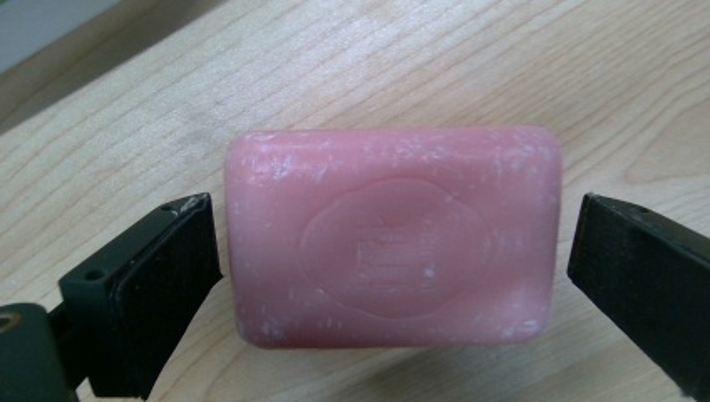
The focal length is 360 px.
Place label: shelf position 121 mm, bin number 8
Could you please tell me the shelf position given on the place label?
The shelf position is 121 mm.
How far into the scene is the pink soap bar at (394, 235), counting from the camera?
approx. 0.072 meters
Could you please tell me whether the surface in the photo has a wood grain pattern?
Yes, the surface has a light wood grain pattern.
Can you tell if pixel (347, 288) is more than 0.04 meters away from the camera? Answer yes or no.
yes
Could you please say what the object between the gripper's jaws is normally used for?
Washing hands or the body.
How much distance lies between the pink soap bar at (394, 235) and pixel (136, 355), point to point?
approx. 0.050 meters
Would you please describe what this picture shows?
A pink bar of soap with an oval imprint lies on a light wooden surface between two black gripper jaws.
